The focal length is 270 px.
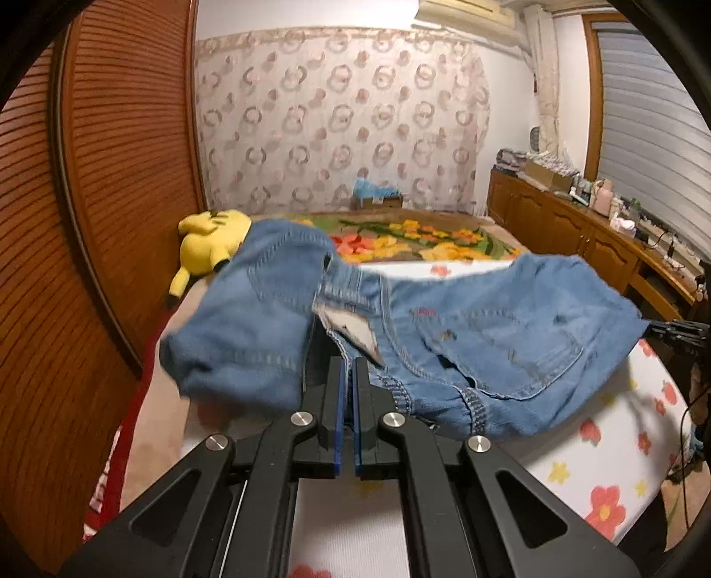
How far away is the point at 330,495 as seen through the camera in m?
0.149

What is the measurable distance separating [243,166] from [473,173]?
1.643 metres

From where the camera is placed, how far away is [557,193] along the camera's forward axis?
1.219 metres

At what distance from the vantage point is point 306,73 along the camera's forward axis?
131.1cm

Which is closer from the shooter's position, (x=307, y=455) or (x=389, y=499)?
(x=307, y=455)

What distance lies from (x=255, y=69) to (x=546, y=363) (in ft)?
6.606

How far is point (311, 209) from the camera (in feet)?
6.063

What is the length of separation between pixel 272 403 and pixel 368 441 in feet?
0.379

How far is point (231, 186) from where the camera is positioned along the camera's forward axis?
5.547 feet

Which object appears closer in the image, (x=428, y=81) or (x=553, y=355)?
(x=553, y=355)

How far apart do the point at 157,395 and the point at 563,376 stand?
0.622 m

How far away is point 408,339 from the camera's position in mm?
215

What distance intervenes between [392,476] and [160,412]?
0.525 meters

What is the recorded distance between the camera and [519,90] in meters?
1.339

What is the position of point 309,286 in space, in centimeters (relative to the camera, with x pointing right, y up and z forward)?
(-3.7, 1.1, 26.3)

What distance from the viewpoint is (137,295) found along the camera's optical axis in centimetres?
54.7

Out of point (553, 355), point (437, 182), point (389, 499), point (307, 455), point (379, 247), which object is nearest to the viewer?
point (307, 455)

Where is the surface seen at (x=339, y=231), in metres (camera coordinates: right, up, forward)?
(-0.034, 0.269, 1.088)

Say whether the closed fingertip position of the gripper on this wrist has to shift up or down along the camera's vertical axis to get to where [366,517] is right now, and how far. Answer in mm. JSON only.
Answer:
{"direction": "down", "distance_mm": 105}

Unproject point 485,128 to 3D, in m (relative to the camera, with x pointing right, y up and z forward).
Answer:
(1.013, 1.249, 1.551)

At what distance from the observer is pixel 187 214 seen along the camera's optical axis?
830mm

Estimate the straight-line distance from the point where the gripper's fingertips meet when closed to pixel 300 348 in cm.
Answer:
7.3

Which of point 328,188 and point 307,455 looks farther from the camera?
point 328,188

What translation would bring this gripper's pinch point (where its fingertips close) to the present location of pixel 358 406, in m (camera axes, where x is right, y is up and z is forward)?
(0.004, 0.000, -0.045)

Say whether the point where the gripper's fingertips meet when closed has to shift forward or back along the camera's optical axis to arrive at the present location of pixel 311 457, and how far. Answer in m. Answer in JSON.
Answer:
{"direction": "back", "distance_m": 0.065}

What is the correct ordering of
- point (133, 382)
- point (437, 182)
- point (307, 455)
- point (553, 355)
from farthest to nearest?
point (437, 182) → point (133, 382) → point (553, 355) → point (307, 455)

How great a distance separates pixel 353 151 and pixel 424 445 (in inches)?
74.29
